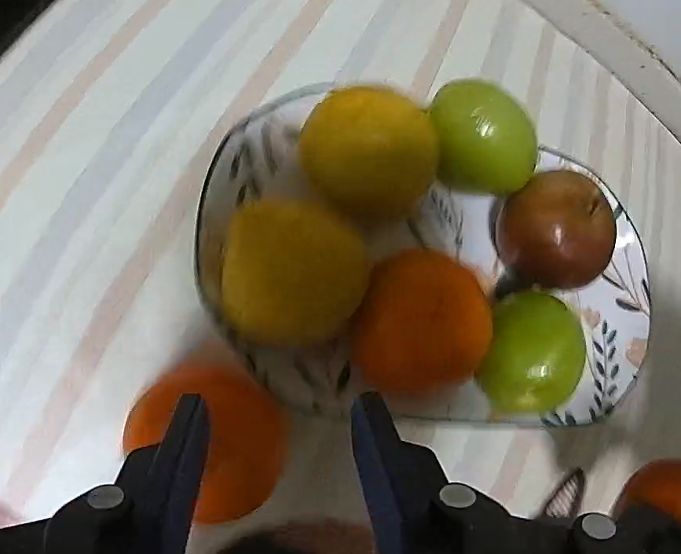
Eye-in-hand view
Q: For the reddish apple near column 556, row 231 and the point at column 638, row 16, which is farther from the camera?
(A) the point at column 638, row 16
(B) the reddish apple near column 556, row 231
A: (A) the point at column 638, row 16
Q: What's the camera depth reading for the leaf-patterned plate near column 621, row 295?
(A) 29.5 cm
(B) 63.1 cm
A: (A) 29.5 cm
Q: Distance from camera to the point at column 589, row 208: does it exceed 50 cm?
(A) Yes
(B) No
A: (B) No
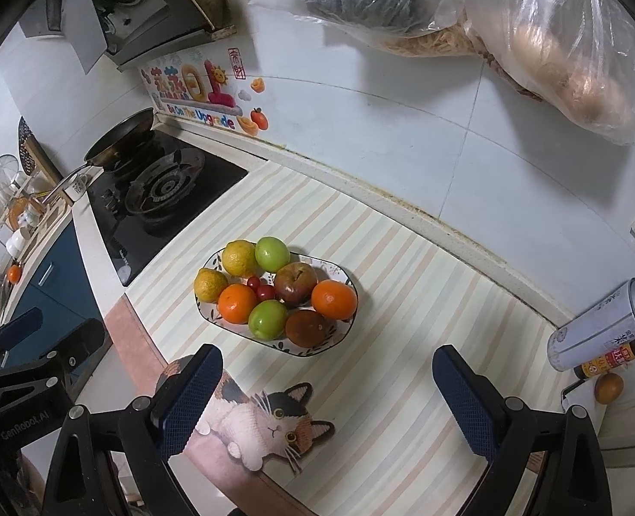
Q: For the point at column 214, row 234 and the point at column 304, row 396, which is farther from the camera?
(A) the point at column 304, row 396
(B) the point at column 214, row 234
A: (B) the point at column 214, row 234
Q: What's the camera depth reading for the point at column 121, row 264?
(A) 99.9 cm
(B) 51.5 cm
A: (B) 51.5 cm
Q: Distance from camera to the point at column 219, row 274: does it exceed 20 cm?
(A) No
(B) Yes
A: (B) Yes
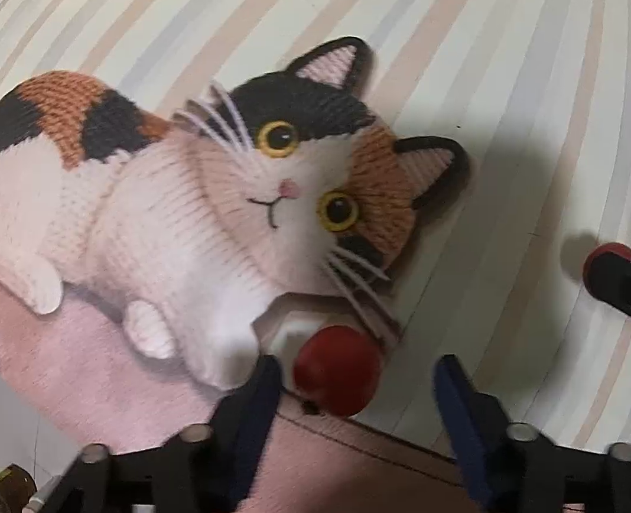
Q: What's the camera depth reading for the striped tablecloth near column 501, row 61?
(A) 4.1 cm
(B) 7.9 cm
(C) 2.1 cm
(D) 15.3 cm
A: (D) 15.3 cm
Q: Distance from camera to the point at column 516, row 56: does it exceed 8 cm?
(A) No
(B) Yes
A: (B) Yes
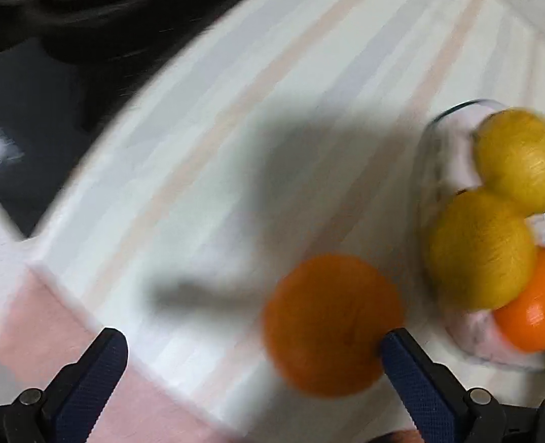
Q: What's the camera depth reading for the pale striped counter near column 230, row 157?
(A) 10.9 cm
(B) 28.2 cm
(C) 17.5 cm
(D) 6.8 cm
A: (C) 17.5 cm
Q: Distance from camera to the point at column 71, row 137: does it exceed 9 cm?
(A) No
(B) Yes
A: (B) Yes
